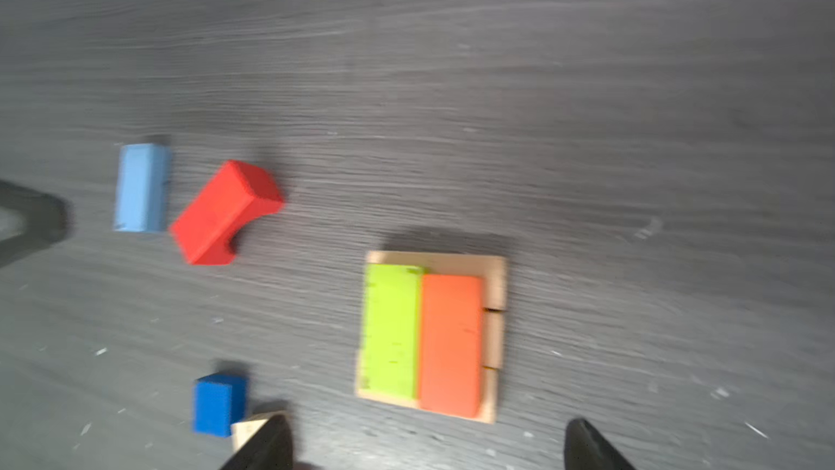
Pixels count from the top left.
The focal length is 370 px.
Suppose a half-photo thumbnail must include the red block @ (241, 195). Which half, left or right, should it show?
left
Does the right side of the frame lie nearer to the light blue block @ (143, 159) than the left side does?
no
